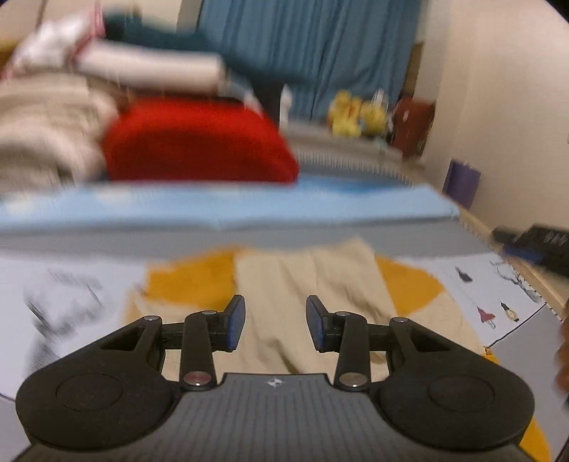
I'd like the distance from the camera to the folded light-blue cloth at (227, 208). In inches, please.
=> 27.6
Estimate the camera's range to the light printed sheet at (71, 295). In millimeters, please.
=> 356
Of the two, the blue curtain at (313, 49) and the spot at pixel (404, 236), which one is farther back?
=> blue curtain at (313, 49)
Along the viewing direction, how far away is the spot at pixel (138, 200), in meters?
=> 0.628
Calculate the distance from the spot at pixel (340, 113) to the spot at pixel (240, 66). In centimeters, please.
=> 80.5
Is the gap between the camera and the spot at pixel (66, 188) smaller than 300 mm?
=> Nope
